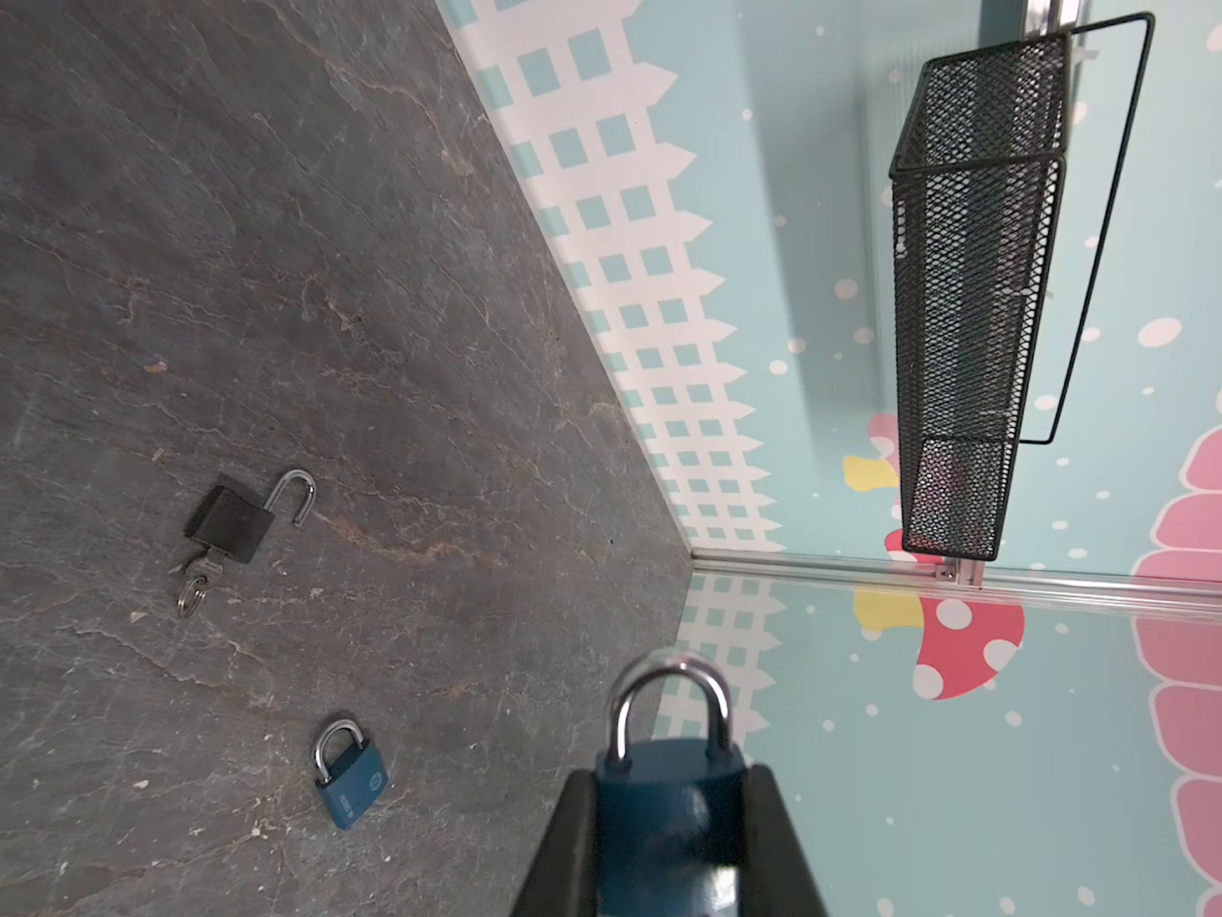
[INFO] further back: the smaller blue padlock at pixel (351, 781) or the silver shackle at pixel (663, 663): the smaller blue padlock
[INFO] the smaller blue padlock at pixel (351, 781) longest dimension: 57 millimetres
